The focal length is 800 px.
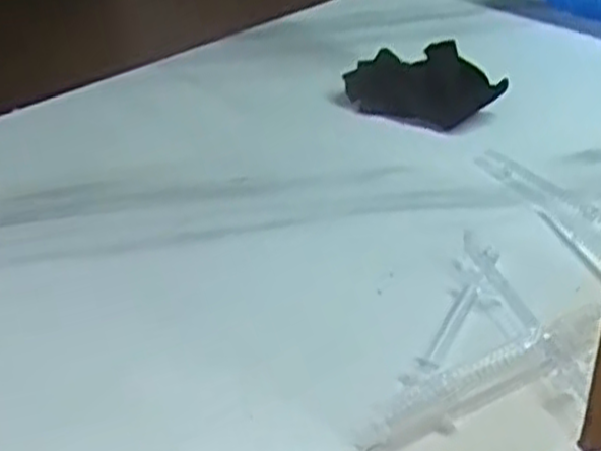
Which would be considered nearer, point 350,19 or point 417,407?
point 417,407

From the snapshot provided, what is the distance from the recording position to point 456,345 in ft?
1.571

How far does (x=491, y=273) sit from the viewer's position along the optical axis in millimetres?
526

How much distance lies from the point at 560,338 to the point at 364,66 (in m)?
0.365

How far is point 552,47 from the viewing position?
72.6 cm

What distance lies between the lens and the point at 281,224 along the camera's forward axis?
601 mm

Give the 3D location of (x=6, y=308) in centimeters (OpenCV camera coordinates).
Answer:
(-20.6, 5.8, 56.7)

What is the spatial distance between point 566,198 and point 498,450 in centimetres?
24.6

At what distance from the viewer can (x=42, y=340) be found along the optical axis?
22.06 inches

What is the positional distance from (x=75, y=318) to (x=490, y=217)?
0.301 metres

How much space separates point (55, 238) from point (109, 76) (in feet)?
0.707

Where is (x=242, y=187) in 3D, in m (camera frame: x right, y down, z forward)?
(-0.047, -0.030, 0.640)

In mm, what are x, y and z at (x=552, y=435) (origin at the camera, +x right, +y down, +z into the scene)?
(136, 113, 428)

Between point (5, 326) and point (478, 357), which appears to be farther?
point (5, 326)

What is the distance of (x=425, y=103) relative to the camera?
2.359ft

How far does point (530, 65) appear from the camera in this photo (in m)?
0.714

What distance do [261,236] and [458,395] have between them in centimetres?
20.5

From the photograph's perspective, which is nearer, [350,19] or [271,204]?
[271,204]

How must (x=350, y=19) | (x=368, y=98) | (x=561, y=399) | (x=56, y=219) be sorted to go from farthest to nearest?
(x=350, y=19) → (x=368, y=98) → (x=56, y=219) → (x=561, y=399)

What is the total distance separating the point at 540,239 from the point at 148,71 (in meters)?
0.434

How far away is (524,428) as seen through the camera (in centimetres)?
43.6

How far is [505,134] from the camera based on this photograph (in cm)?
66.7

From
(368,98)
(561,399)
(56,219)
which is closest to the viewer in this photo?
(561,399)
